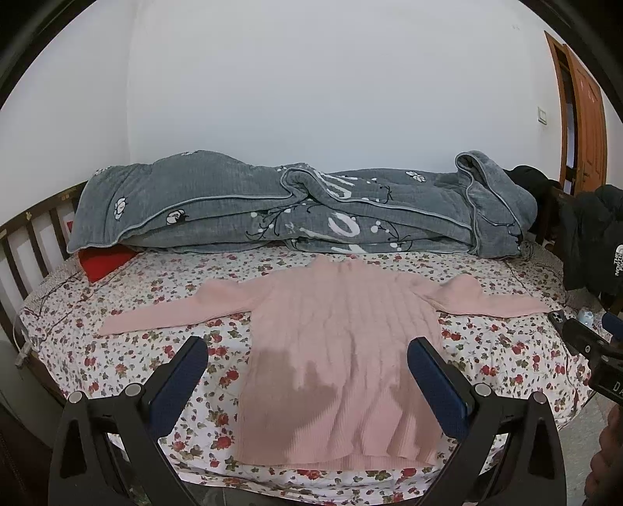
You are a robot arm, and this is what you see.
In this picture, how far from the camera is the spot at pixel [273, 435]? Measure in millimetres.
265 mm.

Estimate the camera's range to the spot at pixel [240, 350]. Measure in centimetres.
38.7 cm.

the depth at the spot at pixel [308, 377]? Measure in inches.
13.2 in.

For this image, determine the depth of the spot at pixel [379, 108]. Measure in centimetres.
78.1 cm.

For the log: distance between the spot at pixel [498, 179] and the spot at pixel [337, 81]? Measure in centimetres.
71.8 cm.

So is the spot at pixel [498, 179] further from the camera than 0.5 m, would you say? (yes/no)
Yes.

